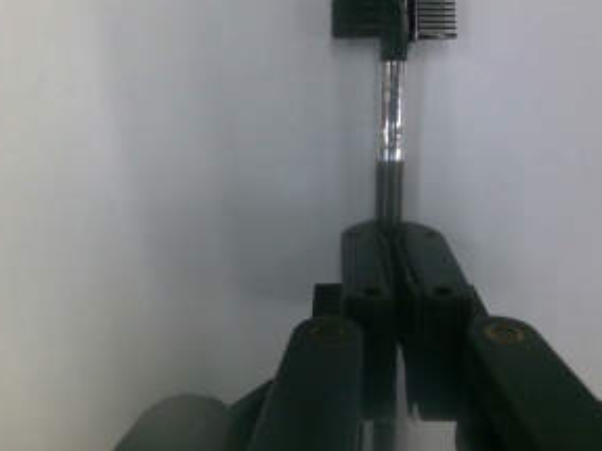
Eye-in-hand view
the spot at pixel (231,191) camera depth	4.3 inches
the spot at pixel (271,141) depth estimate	4.1 inches
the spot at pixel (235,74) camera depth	4.0 inches
